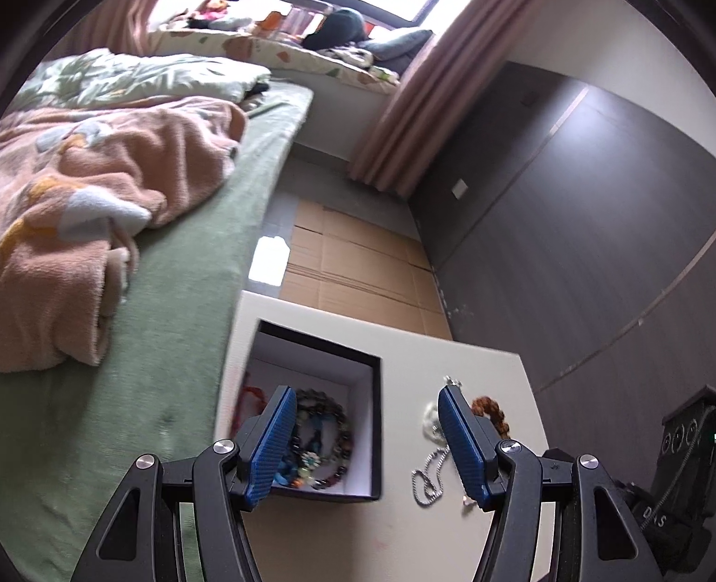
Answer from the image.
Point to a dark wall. column 572, row 248
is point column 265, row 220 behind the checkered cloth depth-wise checkered cloth not visible
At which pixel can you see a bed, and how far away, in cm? column 177, row 271, 25.6 centimetres
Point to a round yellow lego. not visible
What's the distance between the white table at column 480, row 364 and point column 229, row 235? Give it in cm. 37.8
